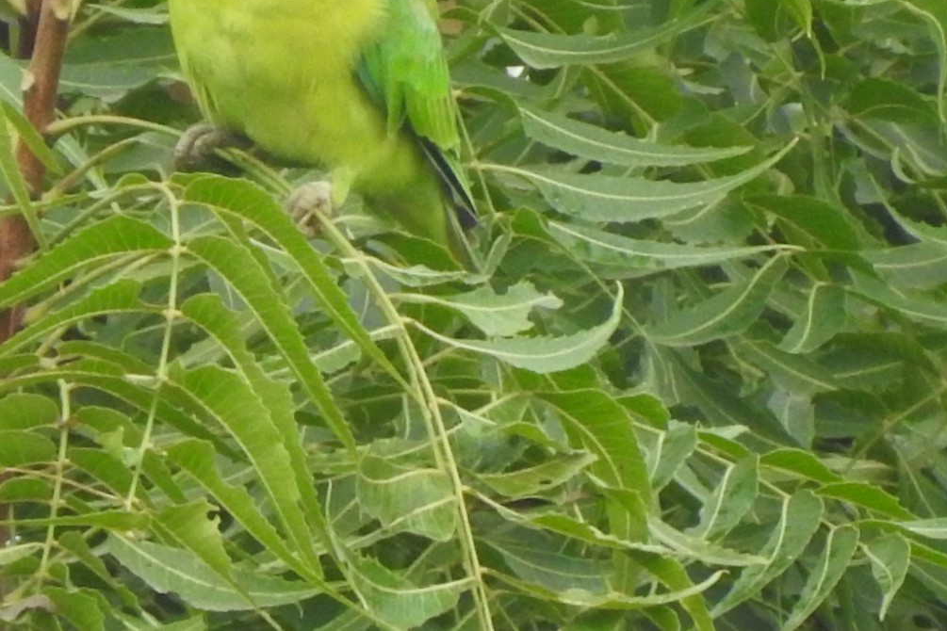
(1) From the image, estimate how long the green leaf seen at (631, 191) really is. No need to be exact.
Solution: 3 inches.
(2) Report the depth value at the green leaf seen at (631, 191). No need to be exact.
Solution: 26 inches.
